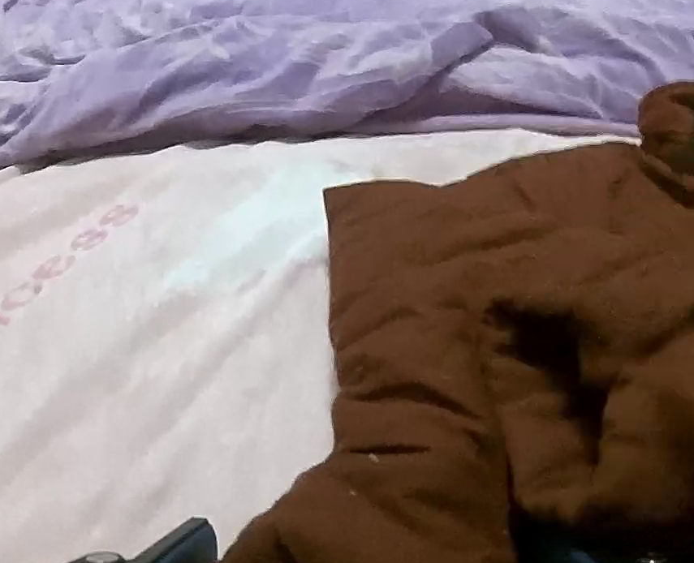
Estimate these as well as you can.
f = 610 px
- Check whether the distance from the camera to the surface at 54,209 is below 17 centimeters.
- No
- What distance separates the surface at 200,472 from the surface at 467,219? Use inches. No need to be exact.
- Around 5 inches.
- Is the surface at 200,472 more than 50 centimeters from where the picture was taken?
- No
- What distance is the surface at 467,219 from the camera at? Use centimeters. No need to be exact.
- It's roughly 23 centimeters from the lens.
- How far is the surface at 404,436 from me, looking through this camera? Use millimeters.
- Depth: 138 millimeters.
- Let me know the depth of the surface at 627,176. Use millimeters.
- Looks like 287 millimeters.
